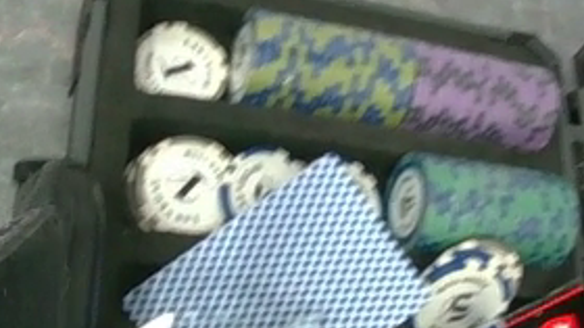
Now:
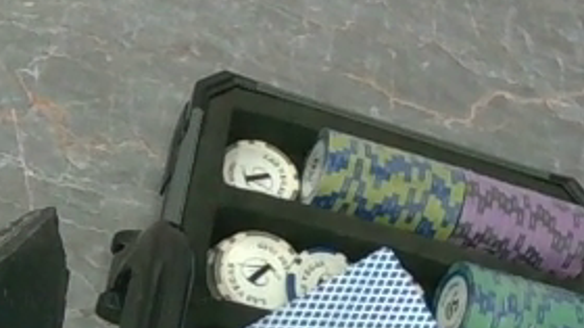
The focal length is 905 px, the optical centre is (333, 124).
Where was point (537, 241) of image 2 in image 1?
[498, 117]
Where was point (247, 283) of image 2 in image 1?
[174, 200]
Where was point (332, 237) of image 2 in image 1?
[268, 138]
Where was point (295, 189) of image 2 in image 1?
[222, 79]
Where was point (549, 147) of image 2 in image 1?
out of view
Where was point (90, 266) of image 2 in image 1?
out of view
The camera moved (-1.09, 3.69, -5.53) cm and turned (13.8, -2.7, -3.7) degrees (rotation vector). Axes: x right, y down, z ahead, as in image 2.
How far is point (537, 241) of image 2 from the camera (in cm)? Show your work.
In image 1: (498, 117)
Lens distortion: small
Corrected for the turn = (498, 117) rotated by (-13.8, 2.7, 3.7) degrees = (541, 353)
Shift in y = 353 - 241 = 112 px
Pixels from centre = 353 - 124 = 229 px
Depth = (focal length * move down - pixels from centre * move ahead) / shift = (905 * 3.69 - 229 * (-5.53)) / 112 = (3339.45 - (-1266.37)) / 112 = 4605.82 / 112 = 41.1 cm
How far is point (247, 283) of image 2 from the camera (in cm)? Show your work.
In image 1: (174, 200)
Lens distortion: small
Corrected for the turn = (174, 200) rotated by (-13.8, 2.7, 3.7) degrees = (199, 417)
Shift in y = 417 - 283 = 134 px
Pixels from centre = 417 - 124 = 293 px
Depth = (focal length * move down - pixels from centre * move ahead) / shift = (905 * 3.69 - 293 * (-5.53)) / 134 = (3339.45 - (-1620.29)) / 134 = 4959.74 / 134 = 37.0 cm
